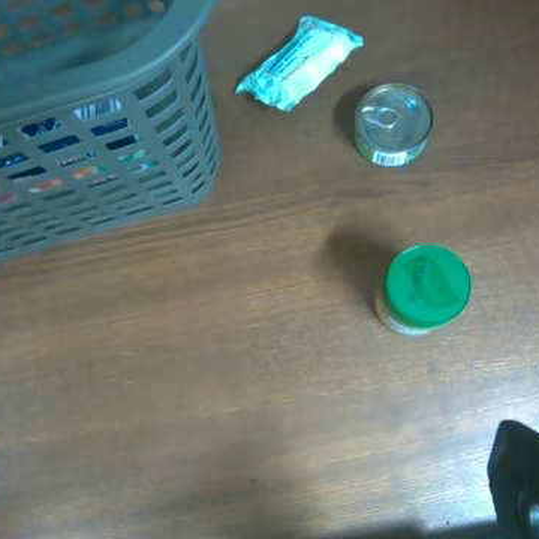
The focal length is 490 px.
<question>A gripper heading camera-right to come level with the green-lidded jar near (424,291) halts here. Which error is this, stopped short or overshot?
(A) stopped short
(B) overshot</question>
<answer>(A)</answer>
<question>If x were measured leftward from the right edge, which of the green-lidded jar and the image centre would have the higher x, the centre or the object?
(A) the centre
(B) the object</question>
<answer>(A)</answer>
